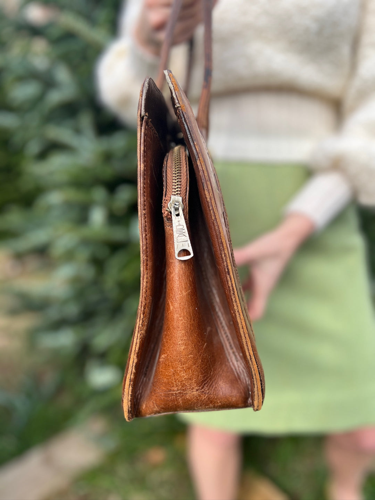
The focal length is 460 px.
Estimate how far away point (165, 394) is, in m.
0.347
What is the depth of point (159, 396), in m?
0.349
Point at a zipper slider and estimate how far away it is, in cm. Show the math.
Position in the image: (179, 228)
Edge pixels: (174, 196), (185, 260)
Span in the image = sqrt((185 - 174)**2 + (260 - 196)**2) = 65 px
Real span ~ 4.4 cm
Distance from the camera = focal length * real span / span in the image = 460 * 4.4 / 65 = 31.1 cm
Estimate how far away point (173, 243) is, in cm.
31.9
